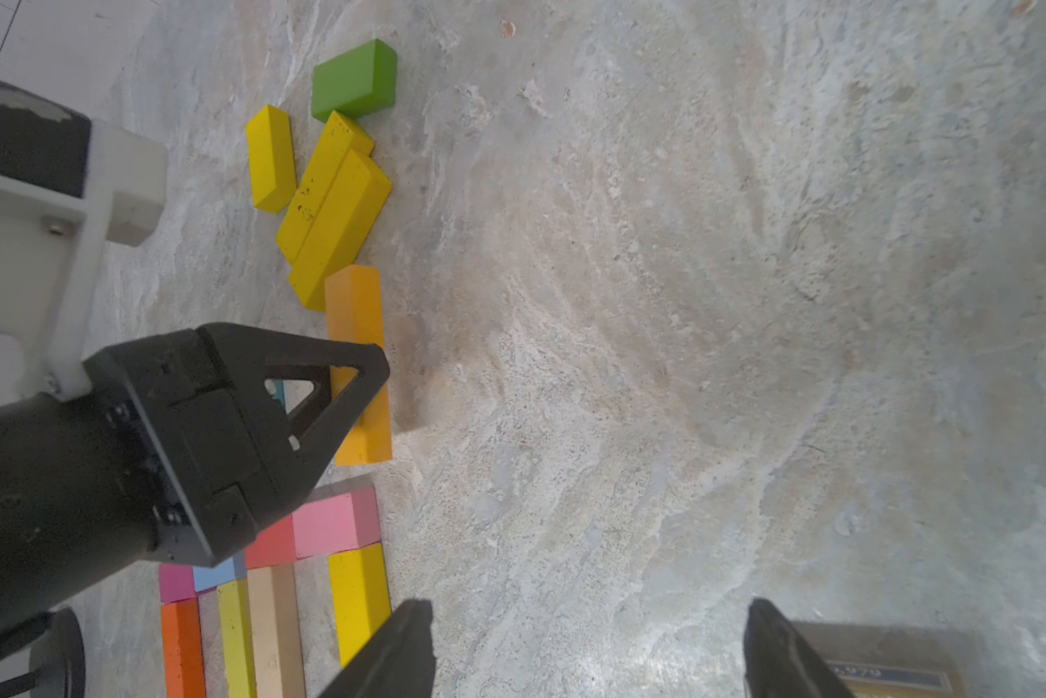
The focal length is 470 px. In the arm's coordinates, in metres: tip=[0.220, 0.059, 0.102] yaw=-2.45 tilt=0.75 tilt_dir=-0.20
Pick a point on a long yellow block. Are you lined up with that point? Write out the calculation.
Long yellow block: pixel (359, 191)
Spot straight below the gripper: (712, 518)
Offset right in the picture ≈ -0.192 m
Offset up in the picture ≈ 0.150 m
Picture right, in the arm's axes = (cos(yaw), sin(yaw)) = (cos(-2.45), sin(-2.45)) = (-0.770, -0.638)
Picture up, in the arm's axes = (-sin(yaw), cos(yaw)) = (0.638, -0.770)
Move = offset right × picture right + offset up × picture up = -0.192 × (-0.770, -0.638) + 0.150 × (0.638, -0.770) = (0.244, 0.007) m
Goal = tip + move = (0.220, 0.059) + (0.244, 0.007) = (0.464, 0.066) m
Length of the move = √(0.244² + 0.007²) = 0.244 m
Lined up (within 0.02 m)? 0.244 ≥ 0.02, so no
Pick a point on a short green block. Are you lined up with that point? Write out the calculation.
Short green block: pixel (354, 80)
Spot straight below the gripper: (712, 518)
Offset right in the picture ≈ -0.196 m
Offset up in the picture ≈ 0.212 m
Picture right, in the arm's axes = (cos(yaw), sin(yaw)) = (cos(-2.45), sin(-2.45)) = (-0.770, -0.638)
Picture up, in the arm's axes = (-sin(yaw), cos(yaw)) = (0.638, -0.770)
Move = offset right × picture right + offset up × picture up = -0.196 × (-0.770, -0.638) + 0.212 × (0.638, -0.770) = (0.286, -0.038) m
Goal = tip + move = (0.220, 0.059) + (0.286, -0.038) = (0.506, 0.021) m
Length of the move = √(0.286² + (-0.038)²) = 0.289 m
Lined up (within 0.02 m)? 0.289 ≥ 0.02, so no
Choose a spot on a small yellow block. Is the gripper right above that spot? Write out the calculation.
Small yellow block: pixel (270, 127)
Spot straight below the gripper: (712, 518)
Offset right in the picture ≈ -0.289 m
Offset up in the picture ≈ 0.211 m
Picture right, in the arm's axes = (cos(yaw), sin(yaw)) = (cos(-2.45), sin(-2.45)) = (-0.770, -0.638)
Picture up, in the arm's axes = (-sin(yaw), cos(yaw)) = (0.638, -0.770)
Move = offset right × picture right + offset up × picture up = -0.289 × (-0.770, -0.638) + 0.211 × (0.638, -0.770) = (0.357, 0.022) m
Goal = tip + move = (0.220, 0.059) + (0.357, 0.022) = (0.577, 0.081) m
Length of the move = √(0.357² + 0.022²) = 0.358 m
Lined up (within 0.02 m)? 0.358 ≥ 0.02, so no
